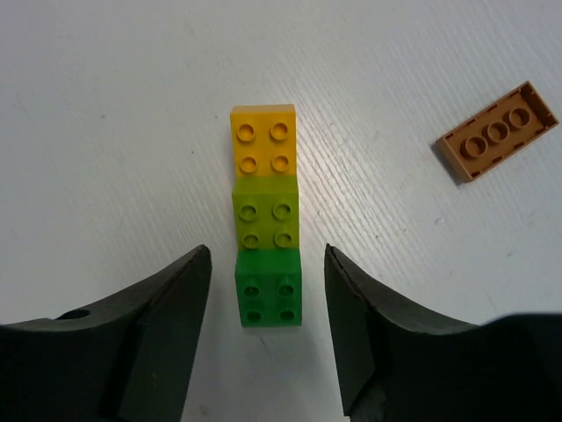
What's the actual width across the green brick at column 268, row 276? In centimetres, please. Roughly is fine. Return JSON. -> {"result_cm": 3}
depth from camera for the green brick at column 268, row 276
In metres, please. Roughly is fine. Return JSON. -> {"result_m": 0.16}
